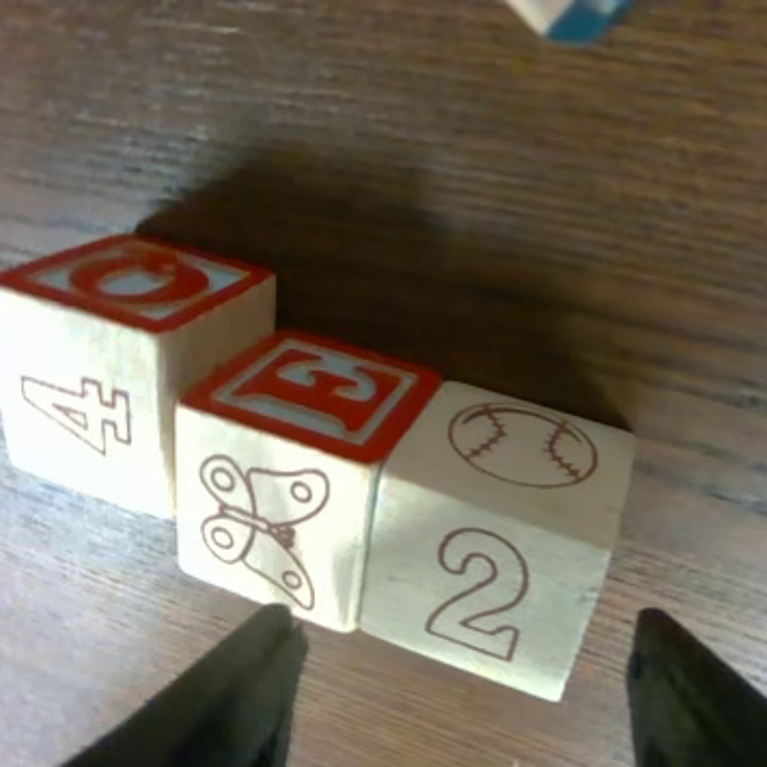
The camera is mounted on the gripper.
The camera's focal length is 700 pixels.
- After the red-printed end block near (309, 388) and the pale wooden block near (117, 315) trade places, the pale wooden block near (117, 315) ends up on which side of where it started in the image, right or left?
= right
- Which side edge of the image is the pale wooden block near (117, 315) not close to, right or left?
= right
